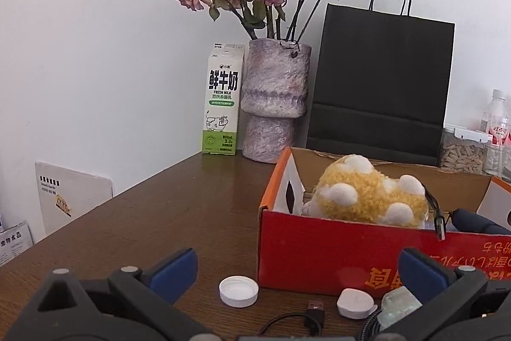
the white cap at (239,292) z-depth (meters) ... 0.22
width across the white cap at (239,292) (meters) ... 0.03
